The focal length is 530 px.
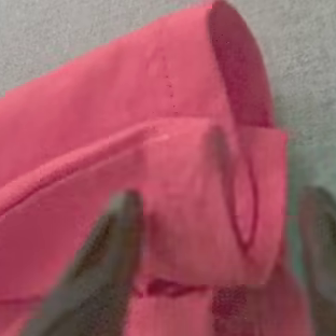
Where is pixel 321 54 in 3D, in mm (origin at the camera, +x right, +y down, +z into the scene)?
(43, -32, 145)

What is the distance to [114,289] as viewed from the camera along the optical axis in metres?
0.089

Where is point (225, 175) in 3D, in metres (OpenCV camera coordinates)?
(0.012, 0.001, 0.107)

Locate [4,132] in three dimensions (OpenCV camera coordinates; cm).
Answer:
(-4.4, -1.0, 14.9)

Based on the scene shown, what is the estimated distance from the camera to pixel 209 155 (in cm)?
10.7

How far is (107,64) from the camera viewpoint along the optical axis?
0.434 feet

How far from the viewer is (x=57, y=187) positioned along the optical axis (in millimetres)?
124

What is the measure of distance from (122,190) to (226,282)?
31 mm

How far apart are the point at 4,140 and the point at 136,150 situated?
51 mm

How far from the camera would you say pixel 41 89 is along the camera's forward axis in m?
0.145

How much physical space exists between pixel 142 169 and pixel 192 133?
0.047ft

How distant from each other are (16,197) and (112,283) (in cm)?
4.8

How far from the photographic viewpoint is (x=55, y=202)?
0.126 m

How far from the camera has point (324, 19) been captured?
151 mm

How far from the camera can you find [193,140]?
0.108m

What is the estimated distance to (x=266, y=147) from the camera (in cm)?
11.3
